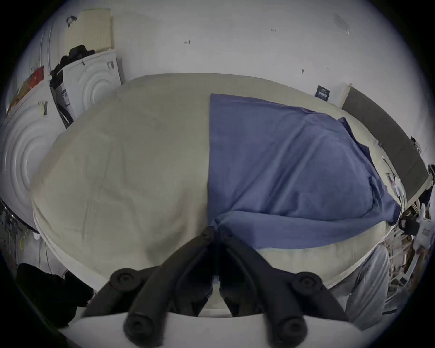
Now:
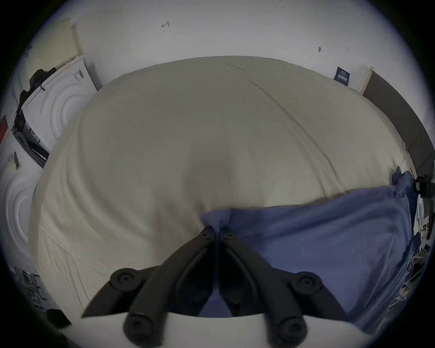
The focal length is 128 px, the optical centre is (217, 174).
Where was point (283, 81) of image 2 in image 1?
[263, 90]
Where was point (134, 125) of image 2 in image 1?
[178, 97]
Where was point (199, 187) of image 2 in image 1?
[216, 112]
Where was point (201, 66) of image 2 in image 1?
[211, 78]
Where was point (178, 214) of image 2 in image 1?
[208, 117]
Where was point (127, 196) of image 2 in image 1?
[181, 113]
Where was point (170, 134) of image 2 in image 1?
[201, 100]
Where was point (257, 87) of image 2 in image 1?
[245, 91]
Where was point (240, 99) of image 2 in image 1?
[235, 94]
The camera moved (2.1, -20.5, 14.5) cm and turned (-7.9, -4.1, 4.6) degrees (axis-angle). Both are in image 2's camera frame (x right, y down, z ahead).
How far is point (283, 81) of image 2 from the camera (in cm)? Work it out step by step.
In image 1: (263, 90)
Lens distortion: too large to triangulate
Depth by eye ≈ 27.0 cm
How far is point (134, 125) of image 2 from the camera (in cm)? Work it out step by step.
In image 1: (178, 97)
Lens distortion: too large to triangulate
Depth by eye ≈ 18.5 cm
